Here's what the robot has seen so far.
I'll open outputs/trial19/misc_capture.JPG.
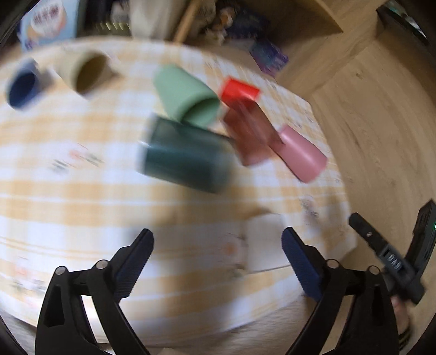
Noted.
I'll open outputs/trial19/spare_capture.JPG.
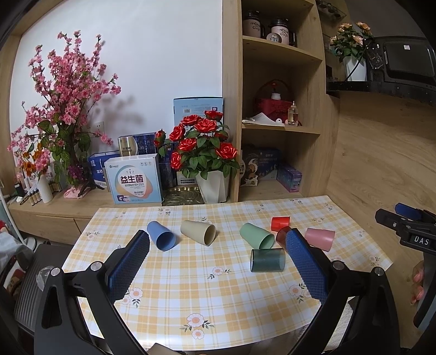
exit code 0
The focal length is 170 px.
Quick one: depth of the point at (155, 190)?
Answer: 0.785 m
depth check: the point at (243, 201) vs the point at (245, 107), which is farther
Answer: the point at (245, 107)
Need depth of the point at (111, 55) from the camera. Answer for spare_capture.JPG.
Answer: 0.701 m
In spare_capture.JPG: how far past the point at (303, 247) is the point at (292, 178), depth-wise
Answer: 0.796 m
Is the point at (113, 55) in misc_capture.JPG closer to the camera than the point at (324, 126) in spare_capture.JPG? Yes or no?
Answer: yes
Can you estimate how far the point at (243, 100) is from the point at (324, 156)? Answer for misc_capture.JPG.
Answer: 0.183 m
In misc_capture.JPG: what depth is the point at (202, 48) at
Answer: 0.441 m
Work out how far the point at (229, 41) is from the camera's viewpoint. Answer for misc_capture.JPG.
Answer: 0.559 m
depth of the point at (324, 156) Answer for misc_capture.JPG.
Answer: 0.270 m
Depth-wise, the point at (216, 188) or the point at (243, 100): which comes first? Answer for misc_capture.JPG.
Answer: the point at (216, 188)
